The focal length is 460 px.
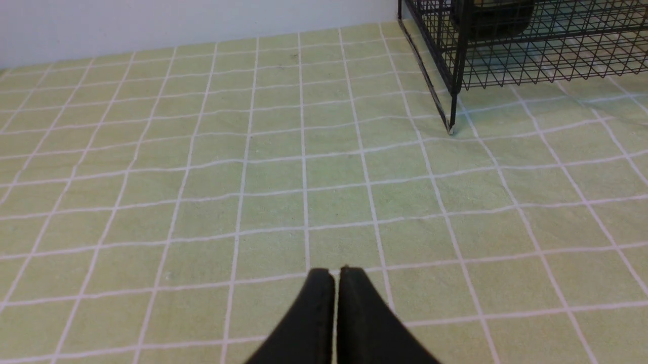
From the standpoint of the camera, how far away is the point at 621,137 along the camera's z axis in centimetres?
38.8

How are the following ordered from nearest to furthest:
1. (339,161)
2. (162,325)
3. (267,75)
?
(162,325)
(339,161)
(267,75)

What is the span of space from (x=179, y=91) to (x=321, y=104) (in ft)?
0.530

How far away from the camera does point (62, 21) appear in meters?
0.554

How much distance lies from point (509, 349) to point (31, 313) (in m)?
0.295

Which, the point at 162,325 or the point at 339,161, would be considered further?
the point at 339,161

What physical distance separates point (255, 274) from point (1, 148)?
313 millimetres

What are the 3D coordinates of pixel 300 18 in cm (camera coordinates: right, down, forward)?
(-3.1, -20.8, 56.4)

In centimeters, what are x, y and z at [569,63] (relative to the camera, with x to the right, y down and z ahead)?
(24.1, -12.4, 45.6)

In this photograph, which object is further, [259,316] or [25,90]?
[25,90]

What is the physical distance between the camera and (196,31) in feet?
1.874

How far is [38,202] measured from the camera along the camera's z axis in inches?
14.87

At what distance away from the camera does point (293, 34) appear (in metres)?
0.578

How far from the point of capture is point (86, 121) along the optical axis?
46.8 centimetres

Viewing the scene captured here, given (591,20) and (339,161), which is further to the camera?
(591,20)

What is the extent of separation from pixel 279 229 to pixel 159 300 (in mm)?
93

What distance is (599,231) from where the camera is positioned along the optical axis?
31.5cm

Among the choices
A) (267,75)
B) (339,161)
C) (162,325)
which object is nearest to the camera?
(162,325)

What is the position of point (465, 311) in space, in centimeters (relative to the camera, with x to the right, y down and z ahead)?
(8.4, 7.4, 27.5)

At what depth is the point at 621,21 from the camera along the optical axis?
516 mm

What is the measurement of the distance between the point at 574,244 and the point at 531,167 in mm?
81

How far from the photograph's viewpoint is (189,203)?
0.364 m

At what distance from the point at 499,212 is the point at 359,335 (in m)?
0.279
